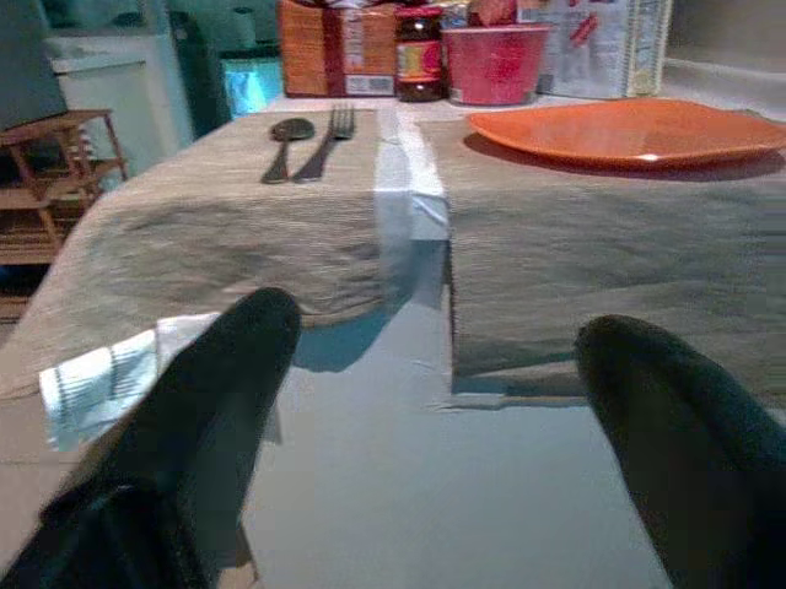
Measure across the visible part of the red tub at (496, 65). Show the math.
Actual size ~ 10.9 cm
Endpoints: (448, 68), (540, 63)
Apparent size = sqrt((540 - 448)**2 + (68 - 63)**2) = 92 px
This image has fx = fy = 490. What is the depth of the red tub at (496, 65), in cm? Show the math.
Distance = focal length * actual size / apparent size = 490 * 10.9 / 92 = 58.1 cm
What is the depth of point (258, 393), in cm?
8.0
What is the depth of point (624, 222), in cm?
32.0
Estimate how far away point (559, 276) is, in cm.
33.8
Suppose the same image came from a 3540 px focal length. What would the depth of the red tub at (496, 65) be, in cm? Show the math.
Distance = focal length * actual size / apparent size = 3540 * 10.9 / 92 = 419.4 cm
